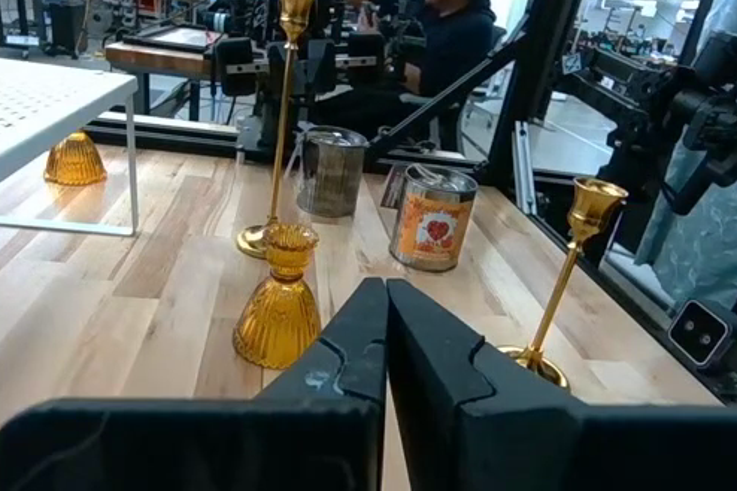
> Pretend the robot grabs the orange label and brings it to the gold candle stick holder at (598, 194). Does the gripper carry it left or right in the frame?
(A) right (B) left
A
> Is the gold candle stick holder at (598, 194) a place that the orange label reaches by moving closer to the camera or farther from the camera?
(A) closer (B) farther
A
